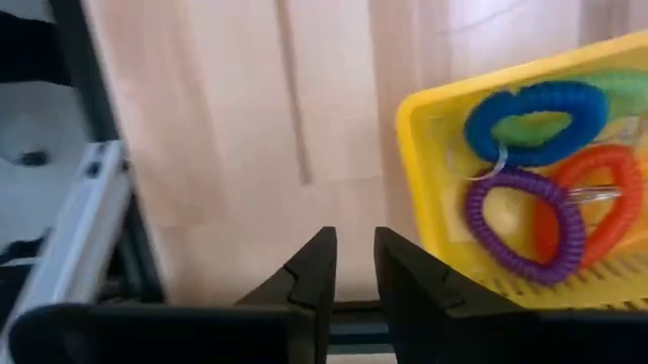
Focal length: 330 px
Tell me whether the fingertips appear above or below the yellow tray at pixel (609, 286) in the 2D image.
above

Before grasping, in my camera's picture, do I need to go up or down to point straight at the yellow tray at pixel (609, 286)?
down

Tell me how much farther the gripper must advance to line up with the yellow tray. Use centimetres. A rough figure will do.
2 centimetres

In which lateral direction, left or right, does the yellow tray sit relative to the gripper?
right

